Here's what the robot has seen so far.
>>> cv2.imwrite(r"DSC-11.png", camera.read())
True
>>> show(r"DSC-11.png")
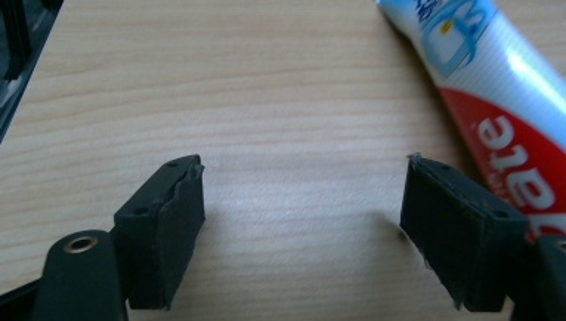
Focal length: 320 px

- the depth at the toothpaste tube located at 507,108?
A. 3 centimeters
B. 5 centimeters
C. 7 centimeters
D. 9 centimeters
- D
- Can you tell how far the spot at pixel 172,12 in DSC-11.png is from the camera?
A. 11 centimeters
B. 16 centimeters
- B
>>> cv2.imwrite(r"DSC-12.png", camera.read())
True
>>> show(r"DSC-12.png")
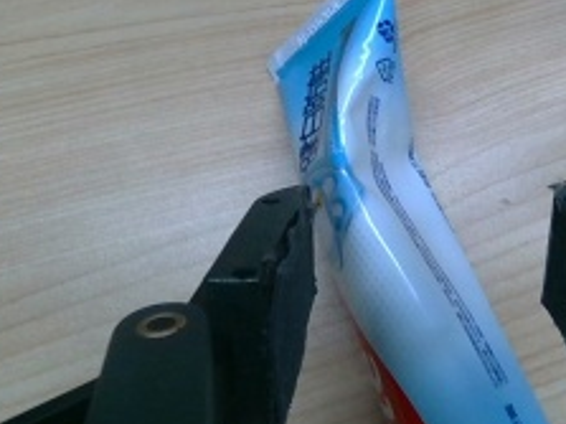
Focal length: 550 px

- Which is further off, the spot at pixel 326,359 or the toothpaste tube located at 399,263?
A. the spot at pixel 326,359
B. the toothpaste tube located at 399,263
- A
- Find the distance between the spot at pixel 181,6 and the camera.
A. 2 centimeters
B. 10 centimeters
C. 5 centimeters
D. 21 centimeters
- D
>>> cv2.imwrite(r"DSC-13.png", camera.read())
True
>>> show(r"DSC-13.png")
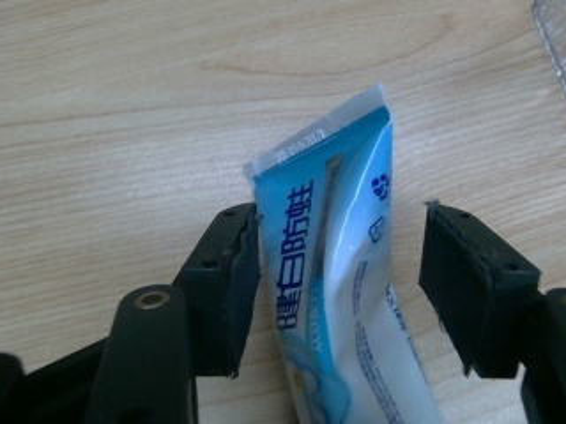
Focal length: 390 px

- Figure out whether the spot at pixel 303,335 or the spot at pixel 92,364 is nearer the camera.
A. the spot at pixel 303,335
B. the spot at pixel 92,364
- B
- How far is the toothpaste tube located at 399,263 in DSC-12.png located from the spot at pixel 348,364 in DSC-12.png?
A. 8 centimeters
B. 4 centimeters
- B
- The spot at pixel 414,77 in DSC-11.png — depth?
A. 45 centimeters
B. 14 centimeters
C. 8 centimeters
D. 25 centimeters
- B
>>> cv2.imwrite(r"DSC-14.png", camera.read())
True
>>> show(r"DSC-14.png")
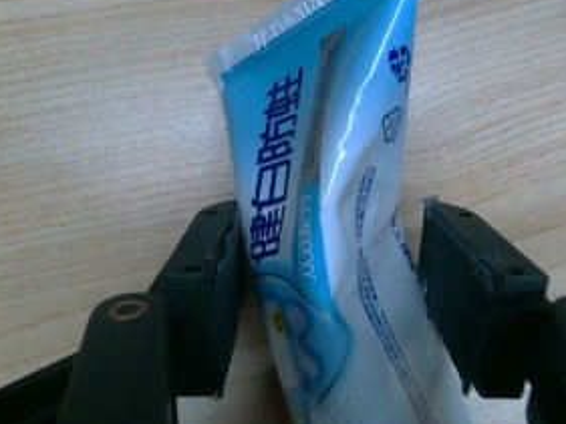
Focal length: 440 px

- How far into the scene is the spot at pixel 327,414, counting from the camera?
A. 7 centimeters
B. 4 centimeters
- A
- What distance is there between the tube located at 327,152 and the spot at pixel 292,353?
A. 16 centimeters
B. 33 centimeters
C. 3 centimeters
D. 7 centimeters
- C
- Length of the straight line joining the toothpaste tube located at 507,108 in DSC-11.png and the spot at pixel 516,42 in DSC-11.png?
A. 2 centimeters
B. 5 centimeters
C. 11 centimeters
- A
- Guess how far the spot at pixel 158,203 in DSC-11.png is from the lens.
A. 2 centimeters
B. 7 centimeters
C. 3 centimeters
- B
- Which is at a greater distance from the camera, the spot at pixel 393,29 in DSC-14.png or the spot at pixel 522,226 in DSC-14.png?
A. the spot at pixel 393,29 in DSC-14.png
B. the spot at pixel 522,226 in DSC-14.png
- B
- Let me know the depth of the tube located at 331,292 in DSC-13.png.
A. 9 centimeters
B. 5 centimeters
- A
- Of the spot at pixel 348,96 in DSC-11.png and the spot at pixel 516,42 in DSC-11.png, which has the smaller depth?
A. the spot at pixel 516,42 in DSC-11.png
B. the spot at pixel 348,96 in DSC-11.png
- A
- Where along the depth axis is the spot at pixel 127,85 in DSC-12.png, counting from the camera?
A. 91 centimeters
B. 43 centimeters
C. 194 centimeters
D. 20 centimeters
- D
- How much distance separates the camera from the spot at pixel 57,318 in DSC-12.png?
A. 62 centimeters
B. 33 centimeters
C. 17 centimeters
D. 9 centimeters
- C
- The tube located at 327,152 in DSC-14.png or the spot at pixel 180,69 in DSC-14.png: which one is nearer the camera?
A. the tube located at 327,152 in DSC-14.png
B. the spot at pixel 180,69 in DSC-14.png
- A
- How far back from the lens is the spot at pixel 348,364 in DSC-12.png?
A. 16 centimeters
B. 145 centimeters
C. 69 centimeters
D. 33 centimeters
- A
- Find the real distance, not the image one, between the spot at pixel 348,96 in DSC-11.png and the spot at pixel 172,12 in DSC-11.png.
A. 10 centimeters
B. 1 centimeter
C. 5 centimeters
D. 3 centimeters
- A
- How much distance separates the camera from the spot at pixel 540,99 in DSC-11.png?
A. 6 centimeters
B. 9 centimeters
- B
